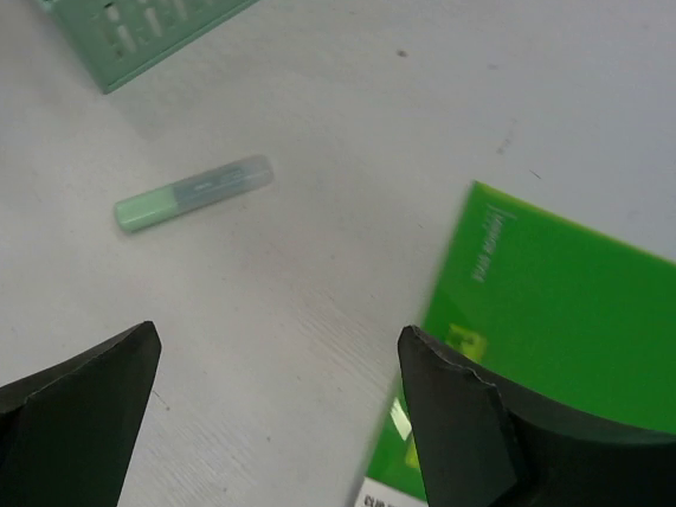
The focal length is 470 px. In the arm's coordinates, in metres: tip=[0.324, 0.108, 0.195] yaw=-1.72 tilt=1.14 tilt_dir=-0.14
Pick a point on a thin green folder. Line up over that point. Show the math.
Thin green folder: at (559, 307)
Spot straight below the gripper: (292, 373)
Offset right in the image ≈ 0.189 m
Offset up in the image ≈ 0.047 m
Image right, in the arm's axes = (cos(yaw), sin(yaw)) = (cos(-1.72), sin(-1.72)) = (-0.149, -0.989)
Image up, in the arm's axes = (-sin(yaw), cos(yaw)) = (0.989, -0.149)
Move = offset right · image right + offset up · image up = 0.189 · (-0.149, -0.989) + 0.047 · (0.989, -0.149) = (0.018, -0.194) m
New position = tip + move = (0.324, 0.108) + (0.018, -0.194) = (0.342, -0.086) m
Length of the move = √(0.018² + (-0.194)²) = 0.195 m
Already lined up (within 0.02 m)? 0.195 ≥ 0.02, so no
